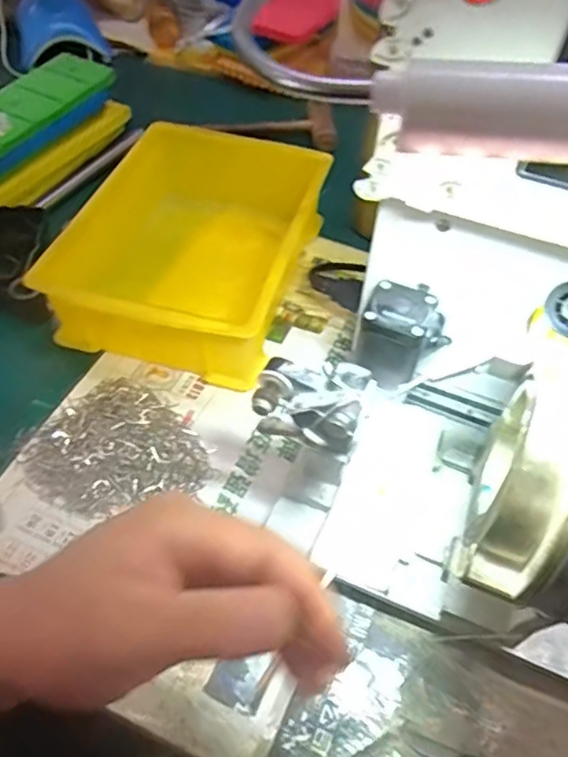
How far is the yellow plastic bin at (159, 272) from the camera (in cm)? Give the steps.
Endpoints: (26, 271), (268, 333)
Real size ≈ 22.0 cm
Size in pixels = √((268 - 26)² + (333 - 271)²) = 250 px
Focal length ≈ 600 px
Distance = focal length · real size / size in pixels = 600 · 22.0 / 250 = 52.8 cm
